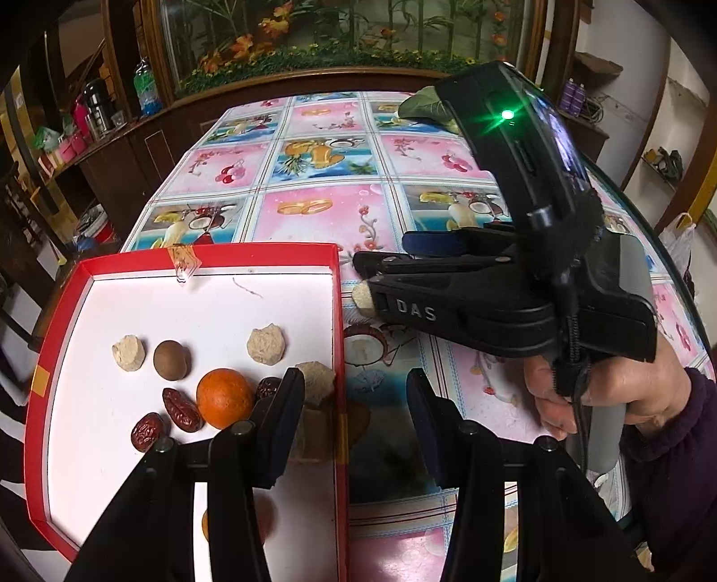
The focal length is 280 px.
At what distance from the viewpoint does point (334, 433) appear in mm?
125

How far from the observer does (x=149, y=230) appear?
0.229 metres

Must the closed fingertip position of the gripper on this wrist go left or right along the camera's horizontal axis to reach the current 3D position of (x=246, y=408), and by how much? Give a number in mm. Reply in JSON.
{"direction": "left", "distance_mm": 54}

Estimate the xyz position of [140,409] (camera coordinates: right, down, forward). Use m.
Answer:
(-0.141, 0.070, 0.130)

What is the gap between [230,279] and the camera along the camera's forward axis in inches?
7.65

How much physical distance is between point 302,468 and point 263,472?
72mm

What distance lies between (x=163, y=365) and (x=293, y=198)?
19.8 centimetres

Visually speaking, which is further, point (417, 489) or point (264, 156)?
point (264, 156)

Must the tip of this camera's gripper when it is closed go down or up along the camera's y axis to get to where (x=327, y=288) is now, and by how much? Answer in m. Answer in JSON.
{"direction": "up", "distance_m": 0.045}

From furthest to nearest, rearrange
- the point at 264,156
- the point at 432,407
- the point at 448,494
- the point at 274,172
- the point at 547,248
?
the point at 264,156 > the point at 274,172 > the point at 448,494 > the point at 432,407 > the point at 547,248

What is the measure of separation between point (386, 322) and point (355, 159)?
0.225 metres

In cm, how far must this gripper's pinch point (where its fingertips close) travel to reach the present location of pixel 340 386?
0.9

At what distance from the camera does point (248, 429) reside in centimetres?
7.4

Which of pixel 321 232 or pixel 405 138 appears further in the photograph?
pixel 405 138

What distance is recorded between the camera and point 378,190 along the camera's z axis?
26.6 cm

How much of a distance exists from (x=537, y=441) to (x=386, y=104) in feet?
1.792

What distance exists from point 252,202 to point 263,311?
142 mm

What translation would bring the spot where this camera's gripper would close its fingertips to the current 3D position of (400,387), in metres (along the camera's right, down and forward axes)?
(0.027, 0.015, 0.026)

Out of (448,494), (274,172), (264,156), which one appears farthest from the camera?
(264,156)

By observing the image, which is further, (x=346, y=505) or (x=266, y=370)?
(x=266, y=370)

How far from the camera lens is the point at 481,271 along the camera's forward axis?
9.8cm

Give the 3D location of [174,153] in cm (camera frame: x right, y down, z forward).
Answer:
(-89.7, -74.2, 99.8)

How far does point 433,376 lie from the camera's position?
160mm

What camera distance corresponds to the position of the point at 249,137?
361 millimetres

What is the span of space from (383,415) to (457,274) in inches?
3.56

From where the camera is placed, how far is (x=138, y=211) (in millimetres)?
1092

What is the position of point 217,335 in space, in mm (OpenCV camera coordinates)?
(-92, 22, 167)
